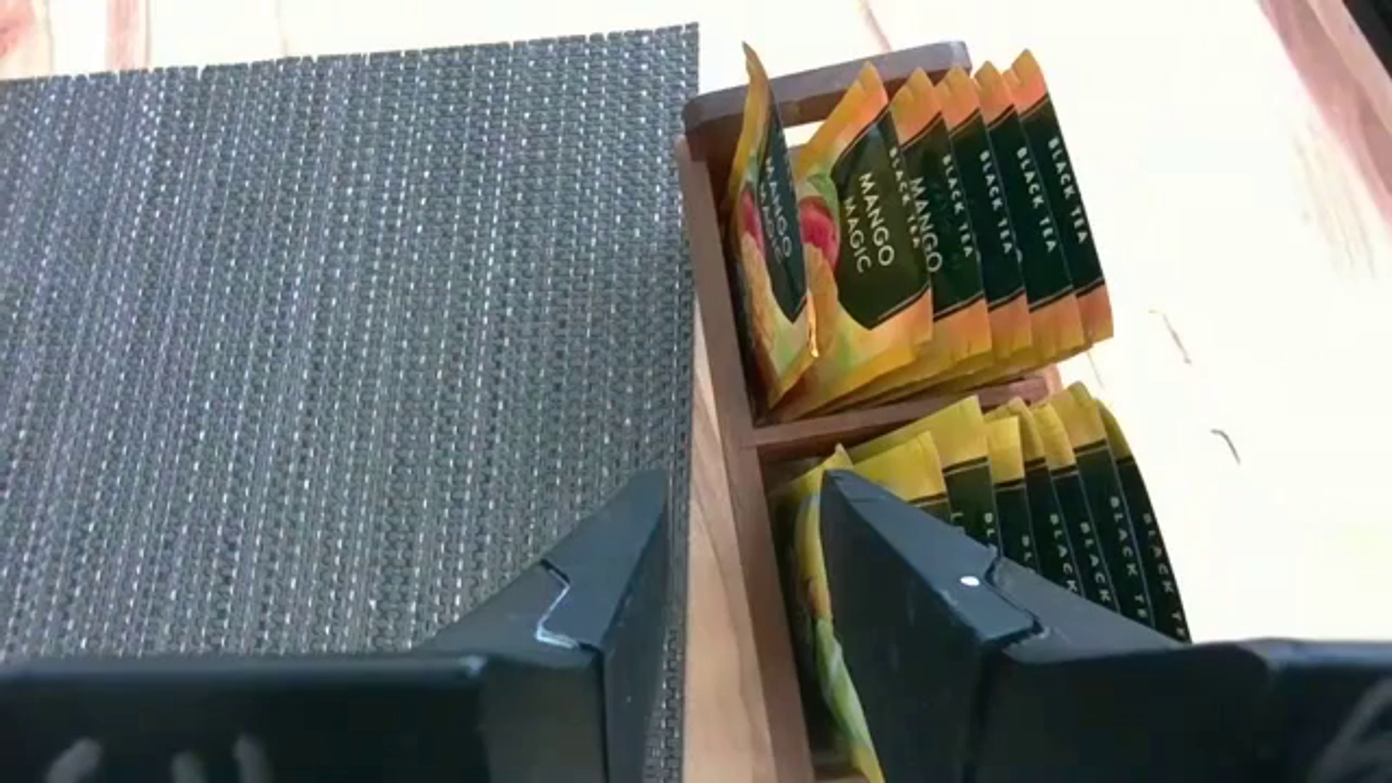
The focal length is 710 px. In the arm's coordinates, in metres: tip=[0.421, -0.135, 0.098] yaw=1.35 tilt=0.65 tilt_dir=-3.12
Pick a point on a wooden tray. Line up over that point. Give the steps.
Wooden tray: at (738, 466)
Spot straight below the gripper: (780, 537)
Error right in the image ≈ -0.009 m
Error up in the image ≈ 0.016 m
Image right, in the arm's axes = (cos(yaw), sin(yaw)) = (cos(1.35), sin(1.35)) = (0.219, 0.976)
Image up, in the arm's axes = (-sin(yaw), cos(yaw)) = (-0.976, 0.219)
Move = error right * image right + error up * image up = -0.009 * (0.219, 0.976) + 0.016 * (-0.976, 0.219) = (-0.018, -0.005) m
New position = tip + move = (0.421, -0.135) + (-0.018, -0.005) = (0.403, -0.140) m
Length of the move = sqrt((-0.018)^2 + (-0.005)^2) = 0.019 m
Lined up before the move (within 0.02 m)? 0.019 < 0.02, so yes
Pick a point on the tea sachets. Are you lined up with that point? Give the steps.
Tea sachets: at (925, 218)
Spot straight below the gripper: (780, 537)
Error right in the image ≈ 0.035 m
Error up in the image ≈ 0.065 m
Image right, in the arm's axes = (cos(yaw), sin(yaw)) = (cos(1.35), sin(1.35)) = (0.219, 0.976)
Image up, in the arm's axes = (-sin(yaw), cos(yaw)) = (-0.976, 0.219)
Move = error right * image right + error up * image up = 0.035 * (0.219, 0.976) + 0.065 * (-0.976, 0.219) = (-0.056, 0.048) m
New position = tip + move = (0.421, -0.135) + (-0.056, 0.048) = (0.365, -0.087) m
Length of the move = sqrt((-0.056)^2 + 0.048^2) = 0.074 m
Lined up (within 0.02 m)? 0.074 >= 0.02, so no
